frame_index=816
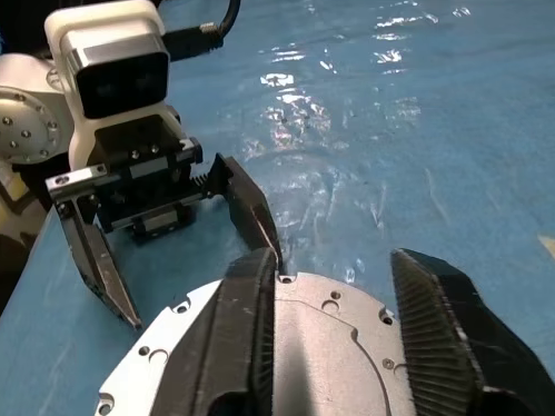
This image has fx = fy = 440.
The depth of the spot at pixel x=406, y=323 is 3.7 inches.
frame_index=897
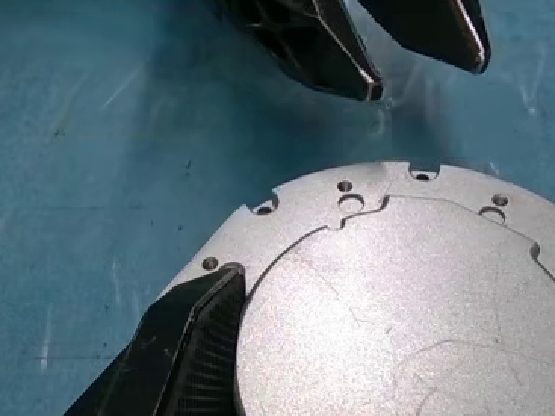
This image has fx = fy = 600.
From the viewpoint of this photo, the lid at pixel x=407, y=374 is 3.2 inches away.
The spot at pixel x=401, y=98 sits 7.5 inches from the camera.
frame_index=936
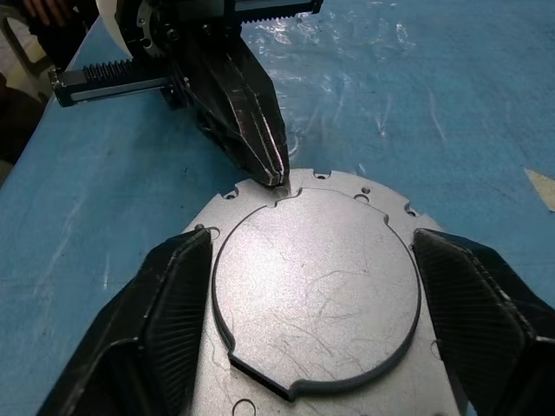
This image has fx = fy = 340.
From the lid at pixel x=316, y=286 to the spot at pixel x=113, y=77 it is 4.9 inches.
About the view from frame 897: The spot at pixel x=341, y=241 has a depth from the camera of 3.9 inches.
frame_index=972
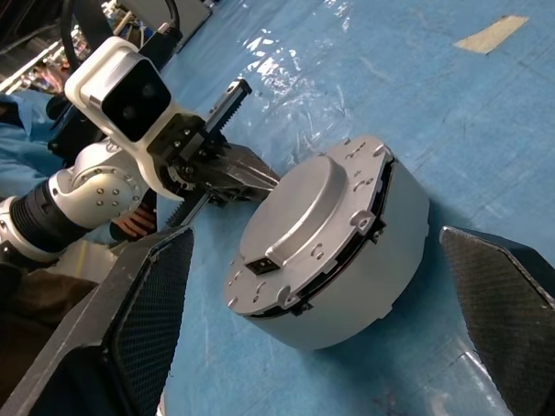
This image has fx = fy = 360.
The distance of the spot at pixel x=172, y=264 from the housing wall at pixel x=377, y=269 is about 2.8 inches.
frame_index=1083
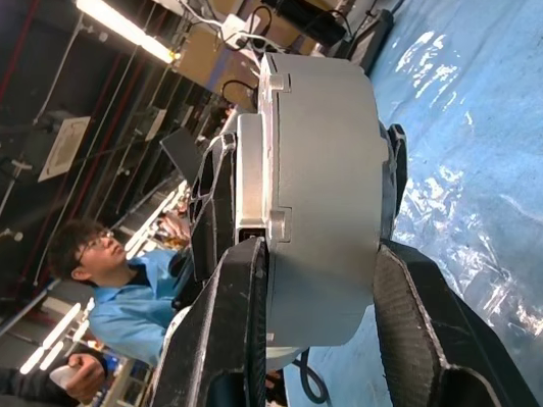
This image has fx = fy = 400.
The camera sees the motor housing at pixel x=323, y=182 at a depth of 3.5 inches.
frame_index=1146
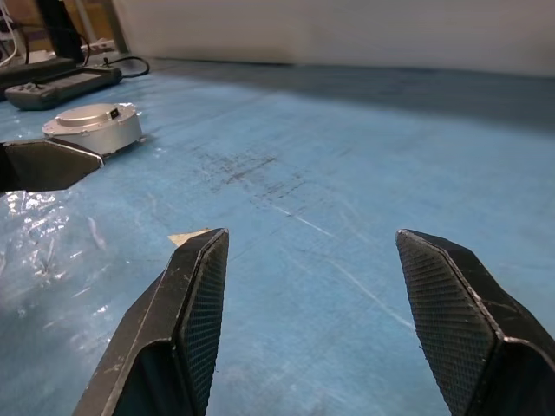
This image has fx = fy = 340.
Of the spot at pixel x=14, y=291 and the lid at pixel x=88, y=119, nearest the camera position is the spot at pixel x=14, y=291.
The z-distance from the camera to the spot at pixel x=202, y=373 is 2.8 inches.
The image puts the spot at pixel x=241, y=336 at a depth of 6.0 inches.
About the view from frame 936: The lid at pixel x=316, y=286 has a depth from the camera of 3.5 inches.
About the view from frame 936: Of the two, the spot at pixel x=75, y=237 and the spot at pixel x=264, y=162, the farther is the spot at pixel x=75, y=237.
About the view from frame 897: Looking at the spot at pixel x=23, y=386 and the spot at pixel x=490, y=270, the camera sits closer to the spot at pixel x=490, y=270.
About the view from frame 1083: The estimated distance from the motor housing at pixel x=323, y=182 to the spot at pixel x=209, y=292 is 1.4 inches.
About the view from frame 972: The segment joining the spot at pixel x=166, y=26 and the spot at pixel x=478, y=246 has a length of 8.3 inches.
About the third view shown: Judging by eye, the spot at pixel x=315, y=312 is 3.3 inches from the camera.
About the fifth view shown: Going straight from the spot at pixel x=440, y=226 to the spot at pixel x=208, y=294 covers 8.9 inches.
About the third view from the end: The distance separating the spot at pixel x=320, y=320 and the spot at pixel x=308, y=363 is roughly 1.9 inches.
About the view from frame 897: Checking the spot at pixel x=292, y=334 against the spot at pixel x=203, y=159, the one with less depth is the spot at pixel x=292, y=334.
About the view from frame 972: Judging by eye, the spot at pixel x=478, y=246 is 3.3 inches from the camera.
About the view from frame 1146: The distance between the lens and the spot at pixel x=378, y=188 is 9.4 inches.
